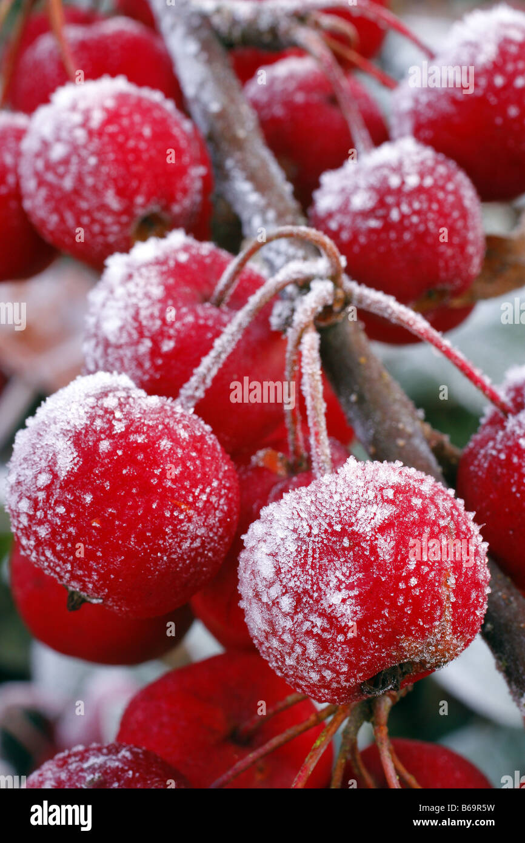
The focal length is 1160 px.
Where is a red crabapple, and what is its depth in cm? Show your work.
Location: (362, 579)
Opposite edges: (248, 623), (479, 534)
Apparent size = sqrt((479 - 248)**2 + (623 - 534)**2) = 248 px
Real size ~ 2.3 cm
Depth = focal length * real size / apparent size = 1160 * 2.3 / 248 = 10.8 cm
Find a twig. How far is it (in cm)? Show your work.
Location: (274, 745)
Opposite edges: (210, 787), (338, 706)
Apparent size = sqrt((338 - 210)**2 + (787 - 706)**2) = 151 px
Real size ~ 1.6 cm
Depth = focal length * real size / apparent size = 1160 * 1.6 / 151 = 12.3 cm
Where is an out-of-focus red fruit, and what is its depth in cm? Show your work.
Location: (215, 719)
Opposite edges: (131, 702), (331, 749)
Apparent size = sqrt((331 - 131)**2 + (749 - 702)**2) = 205 px
Real size ~ 2.5 cm
Depth = focal length * real size / apparent size = 1160 * 2.5 / 205 = 14.1 cm
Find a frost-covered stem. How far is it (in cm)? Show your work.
Location: (309, 382)
Opposite edges: (313, 284), (316, 476)
Apparent size = sqrt((316 - 313)**2 + (476 - 284)**2) = 192 px
Real size ~ 2.0 cm
Depth = focal length * real size / apparent size = 1160 * 2.0 / 192 = 12.1 cm
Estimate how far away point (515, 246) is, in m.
0.17
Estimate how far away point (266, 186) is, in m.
0.15
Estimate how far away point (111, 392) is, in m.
0.12
